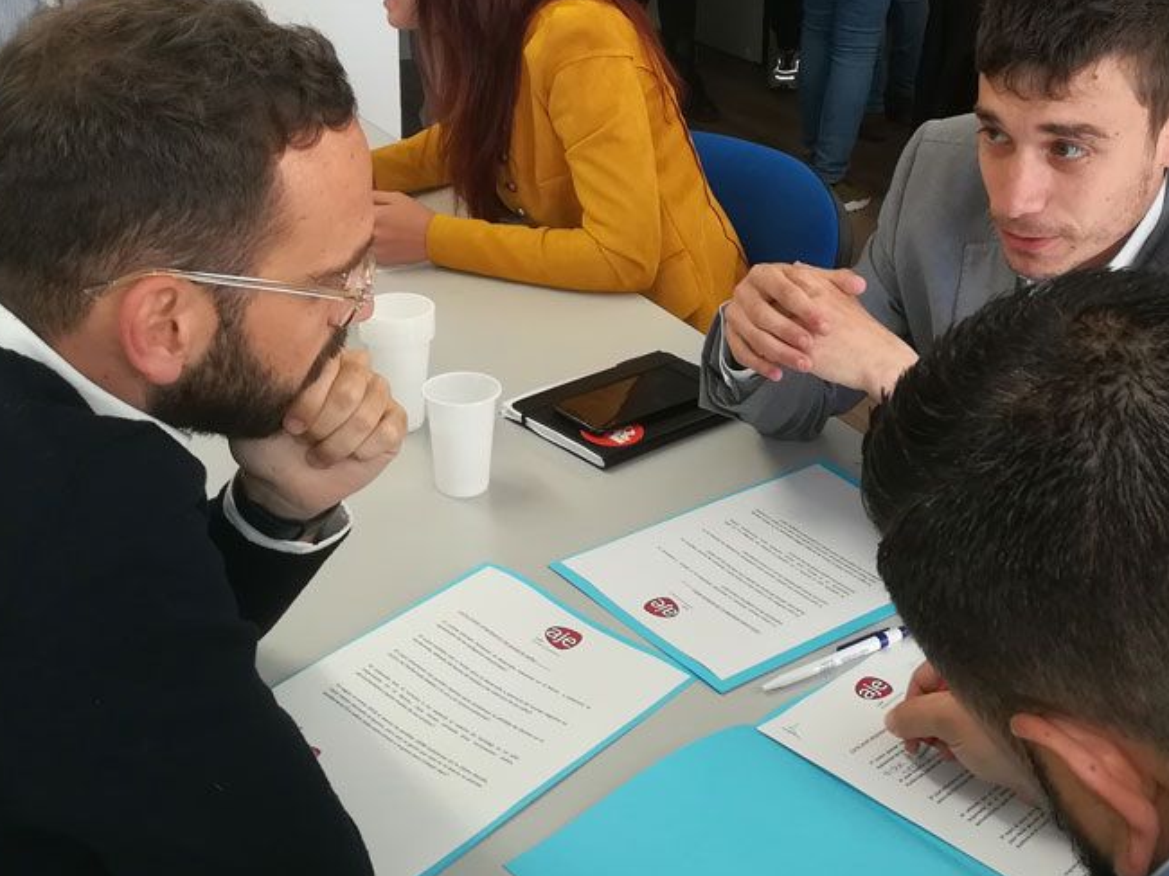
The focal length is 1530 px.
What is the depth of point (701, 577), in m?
1.408
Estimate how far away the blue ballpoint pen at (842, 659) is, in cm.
129.3
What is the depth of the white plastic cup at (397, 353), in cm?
170.4
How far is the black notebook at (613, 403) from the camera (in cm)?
168.4
